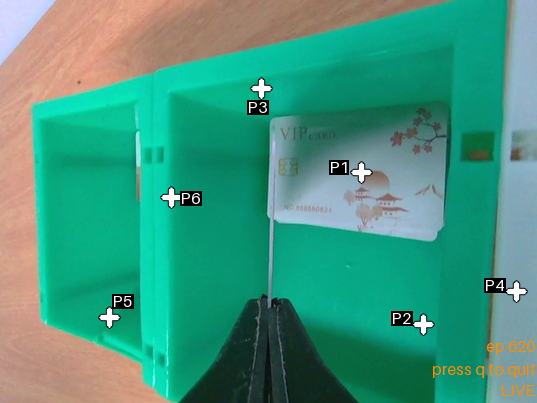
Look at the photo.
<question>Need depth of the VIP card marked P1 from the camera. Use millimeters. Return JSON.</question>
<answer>{"value_mm": 153}</answer>
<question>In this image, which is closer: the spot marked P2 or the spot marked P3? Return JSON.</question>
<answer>{"value": "spot marked P3"}</answer>
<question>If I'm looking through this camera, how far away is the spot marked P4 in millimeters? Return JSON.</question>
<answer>{"value_mm": 71}</answer>
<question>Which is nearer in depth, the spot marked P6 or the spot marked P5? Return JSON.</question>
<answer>{"value": "spot marked P6"}</answer>
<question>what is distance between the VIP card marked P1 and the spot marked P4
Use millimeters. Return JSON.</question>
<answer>{"value_mm": 88}</answer>
